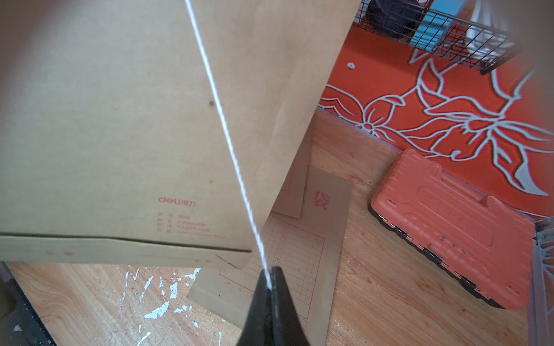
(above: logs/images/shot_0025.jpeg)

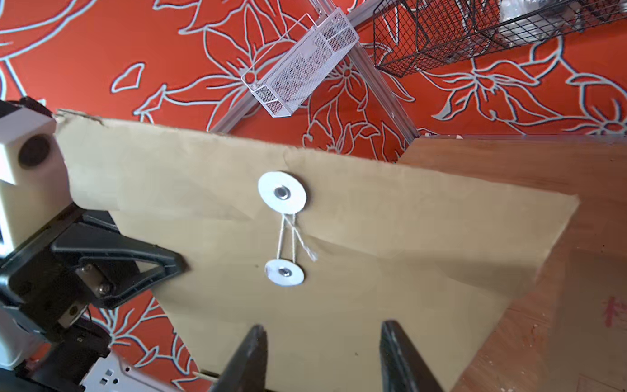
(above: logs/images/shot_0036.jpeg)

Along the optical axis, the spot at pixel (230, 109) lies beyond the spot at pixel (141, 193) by 22.6 inches.
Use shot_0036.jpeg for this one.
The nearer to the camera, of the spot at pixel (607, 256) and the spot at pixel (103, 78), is the spot at pixel (607, 256).
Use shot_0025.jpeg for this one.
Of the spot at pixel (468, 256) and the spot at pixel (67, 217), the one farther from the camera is the spot at pixel (468, 256).
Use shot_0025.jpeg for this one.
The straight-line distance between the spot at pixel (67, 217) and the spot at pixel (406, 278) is 19.6 inches.
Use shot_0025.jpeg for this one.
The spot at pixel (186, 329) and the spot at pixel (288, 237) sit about 8.8 inches from each other.
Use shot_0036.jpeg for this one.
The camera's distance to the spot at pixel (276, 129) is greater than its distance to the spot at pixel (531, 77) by 10.3 inches.
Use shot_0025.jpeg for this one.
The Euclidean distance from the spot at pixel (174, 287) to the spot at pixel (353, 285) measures 12.9 inches.
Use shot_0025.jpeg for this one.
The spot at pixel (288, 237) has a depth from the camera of 15.7 inches.
